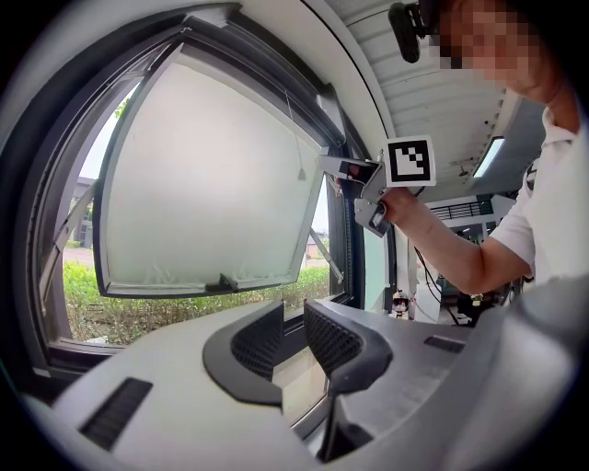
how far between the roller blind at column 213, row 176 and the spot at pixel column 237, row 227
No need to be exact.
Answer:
20 cm
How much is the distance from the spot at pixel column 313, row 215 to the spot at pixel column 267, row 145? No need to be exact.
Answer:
39 cm
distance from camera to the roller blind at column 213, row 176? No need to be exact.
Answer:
39 cm
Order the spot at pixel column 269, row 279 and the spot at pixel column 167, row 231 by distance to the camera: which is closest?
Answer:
the spot at pixel column 167, row 231
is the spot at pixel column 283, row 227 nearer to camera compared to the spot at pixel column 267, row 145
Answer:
no
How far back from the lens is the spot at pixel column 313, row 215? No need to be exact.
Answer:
71 cm
